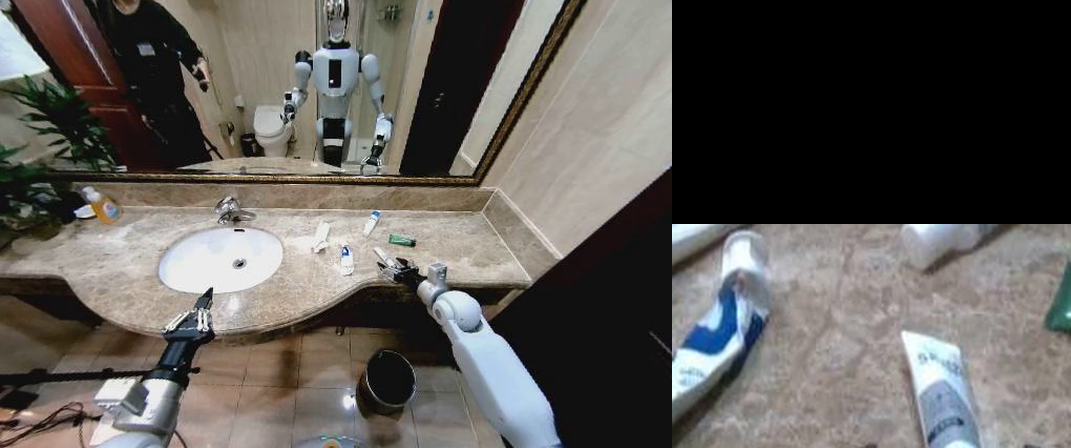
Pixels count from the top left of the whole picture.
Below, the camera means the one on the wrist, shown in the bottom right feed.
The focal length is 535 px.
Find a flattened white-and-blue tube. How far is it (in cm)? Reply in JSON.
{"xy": [675, 378], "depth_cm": 27.9}
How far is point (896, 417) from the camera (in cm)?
26.2
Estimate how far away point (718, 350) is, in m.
0.295
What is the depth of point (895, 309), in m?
0.329
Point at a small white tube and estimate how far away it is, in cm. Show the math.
Position in the image: (942, 414)
Opposite edges: (923, 434), (976, 423)
Size in pixels = √((976 − 923)² + (434 − 423)²) = 54 px
Actual size ≈ 2.3 cm
Depth = focal length × actual size / size in pixels = 535 × 2.3 / 54 = 22.8 cm
